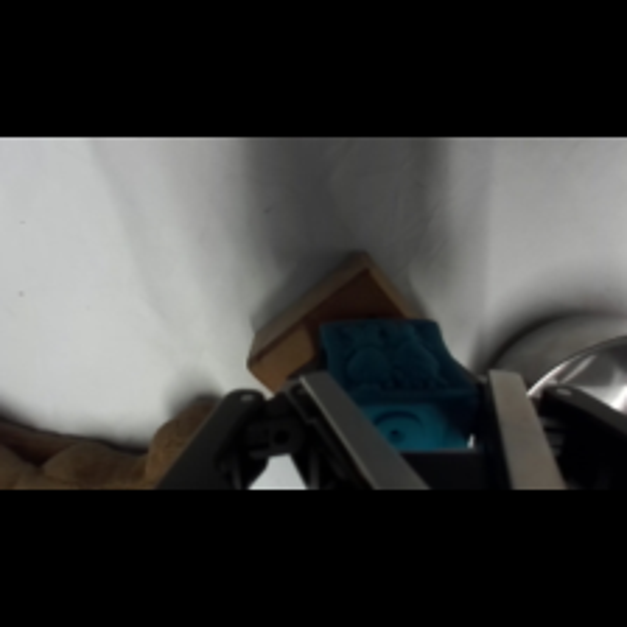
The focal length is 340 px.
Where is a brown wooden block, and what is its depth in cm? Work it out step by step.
Position in the image: (348, 306)
Endpoints: (250, 355), (390, 284)
Size in pixels = sqrt((390 - 250)^2 + (355 - 284)^2) = 157 px
True size: about 8.4 cm
Depth = focal length * true size / size in pixels = 340 * 8.4 / 157 = 18.2 cm
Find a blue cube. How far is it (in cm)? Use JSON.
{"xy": [382, 354], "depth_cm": 13.5}
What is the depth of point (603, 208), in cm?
19.0
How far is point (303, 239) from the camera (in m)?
0.193
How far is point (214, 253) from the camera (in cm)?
19.5
